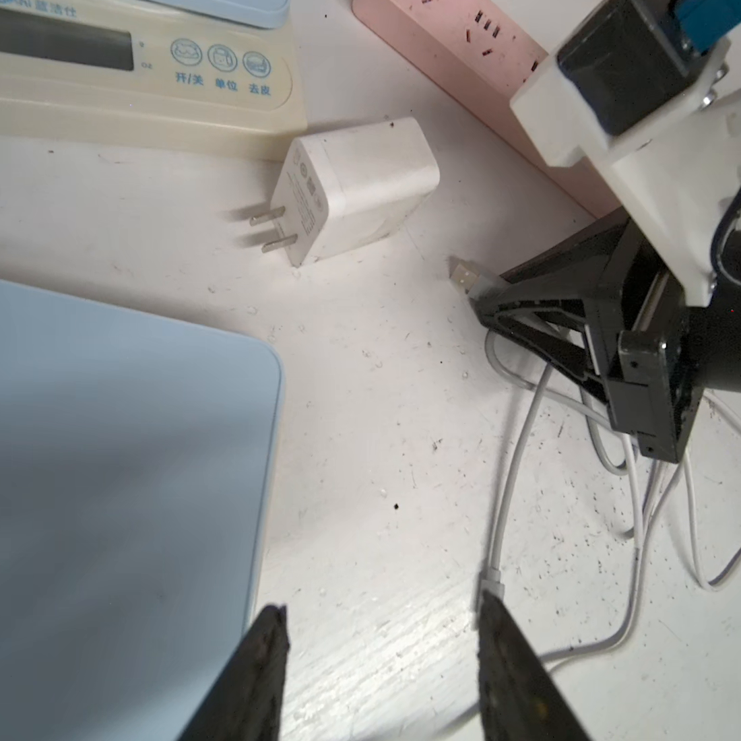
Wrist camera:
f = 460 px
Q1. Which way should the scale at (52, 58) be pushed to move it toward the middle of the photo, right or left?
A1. Right

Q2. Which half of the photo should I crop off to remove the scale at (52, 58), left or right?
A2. Left

